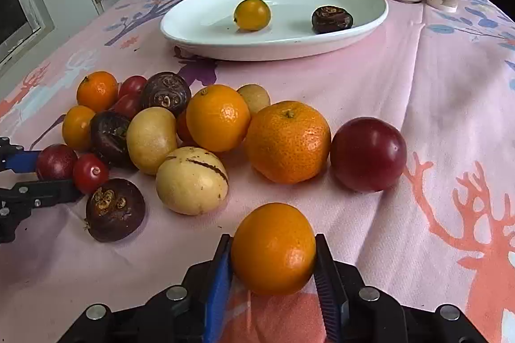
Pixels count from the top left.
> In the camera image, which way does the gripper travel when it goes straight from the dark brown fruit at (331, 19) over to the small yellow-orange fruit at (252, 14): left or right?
left
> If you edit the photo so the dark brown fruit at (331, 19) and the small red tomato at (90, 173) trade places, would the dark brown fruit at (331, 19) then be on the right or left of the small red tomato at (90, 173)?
left
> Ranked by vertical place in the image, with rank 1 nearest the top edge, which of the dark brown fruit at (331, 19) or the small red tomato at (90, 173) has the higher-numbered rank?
the small red tomato
